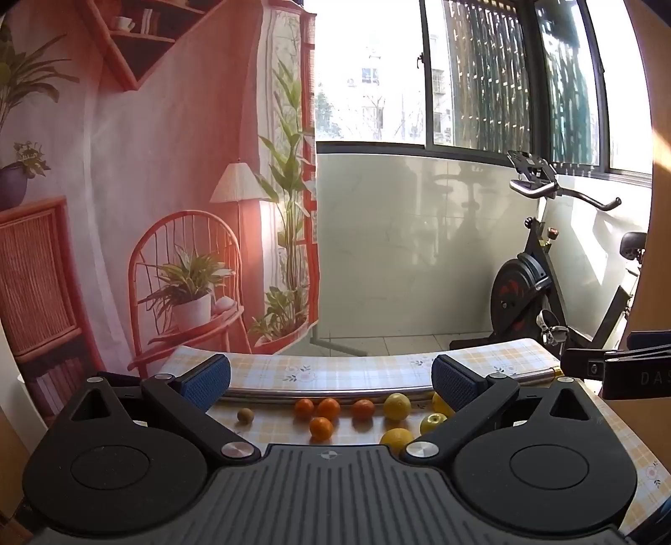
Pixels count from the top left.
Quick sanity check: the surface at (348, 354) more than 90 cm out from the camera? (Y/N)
Y
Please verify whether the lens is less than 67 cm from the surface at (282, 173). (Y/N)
N
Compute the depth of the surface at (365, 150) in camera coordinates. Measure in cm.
about 144.9 cm
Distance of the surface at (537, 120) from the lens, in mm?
about 1395 mm
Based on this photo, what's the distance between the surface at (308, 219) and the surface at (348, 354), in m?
about 0.695 m
